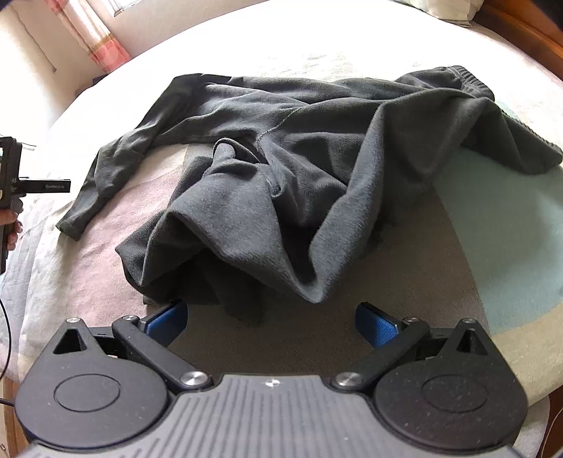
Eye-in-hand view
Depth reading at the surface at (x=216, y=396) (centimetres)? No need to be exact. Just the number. 5
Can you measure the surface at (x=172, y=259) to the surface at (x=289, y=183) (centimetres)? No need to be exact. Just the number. 9
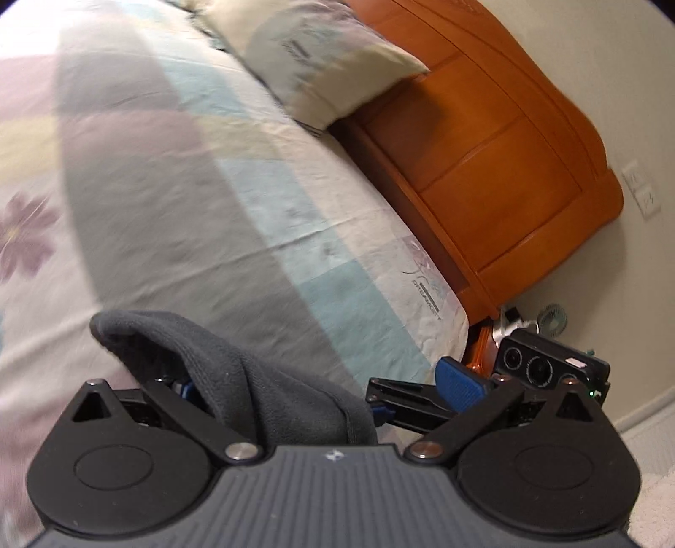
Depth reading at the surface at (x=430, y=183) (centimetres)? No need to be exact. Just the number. 77
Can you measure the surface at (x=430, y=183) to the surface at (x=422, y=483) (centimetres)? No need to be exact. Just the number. 81
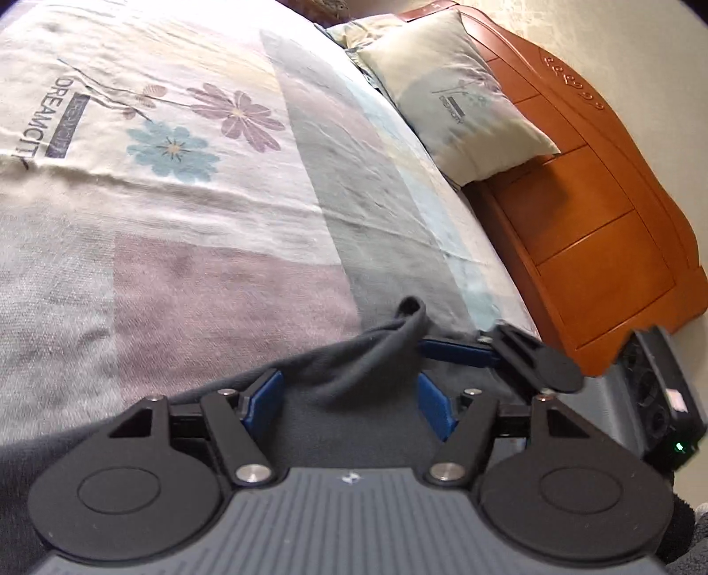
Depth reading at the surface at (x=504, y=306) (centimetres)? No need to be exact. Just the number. 60
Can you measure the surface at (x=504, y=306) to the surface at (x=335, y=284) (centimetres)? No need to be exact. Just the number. 48
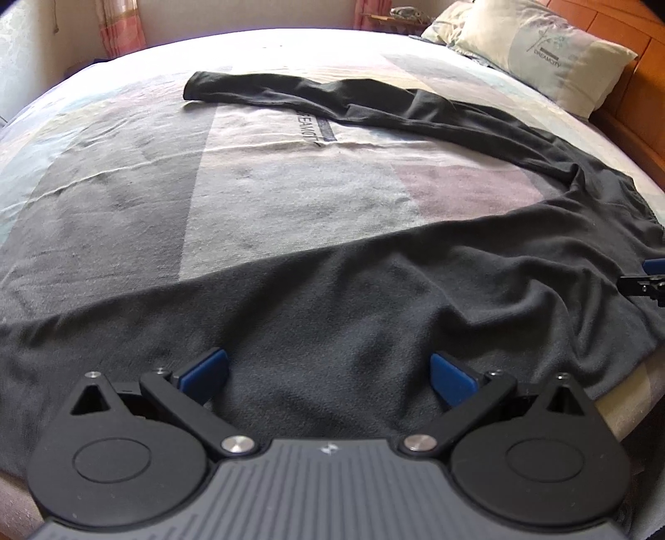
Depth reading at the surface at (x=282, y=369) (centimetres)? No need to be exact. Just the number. 14
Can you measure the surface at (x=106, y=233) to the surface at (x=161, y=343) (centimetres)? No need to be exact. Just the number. 12
